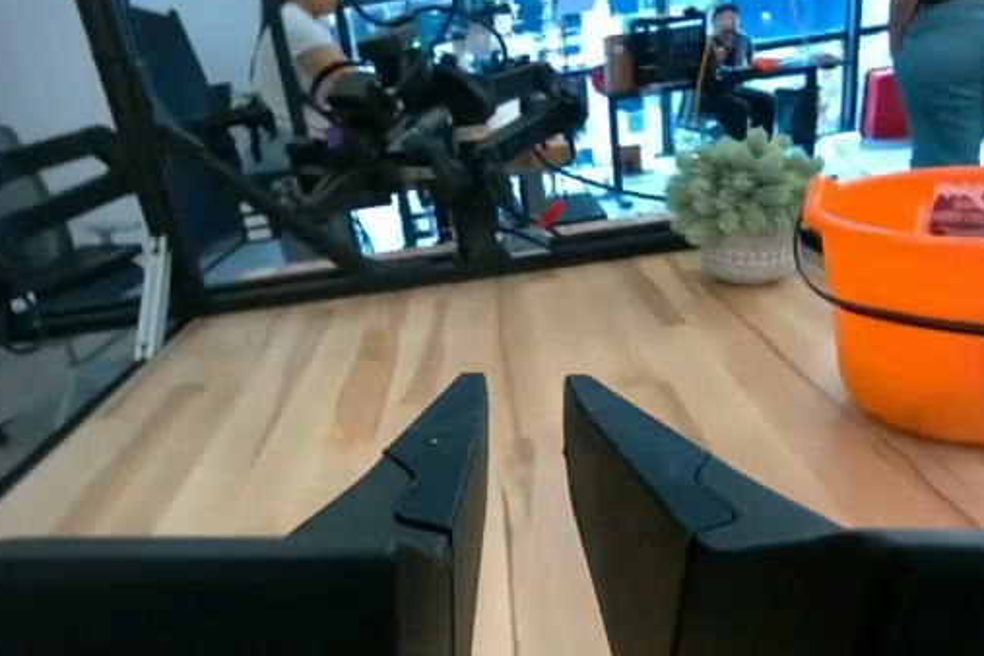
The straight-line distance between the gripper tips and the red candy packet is 0.438 m.
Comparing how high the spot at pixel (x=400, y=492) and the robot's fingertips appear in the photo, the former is lower.
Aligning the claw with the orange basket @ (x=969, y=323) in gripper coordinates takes 0.230 m right and 0.062 m down.
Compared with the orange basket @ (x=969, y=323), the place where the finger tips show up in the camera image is lower.
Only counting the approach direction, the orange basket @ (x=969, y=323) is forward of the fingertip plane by 0.189 m.
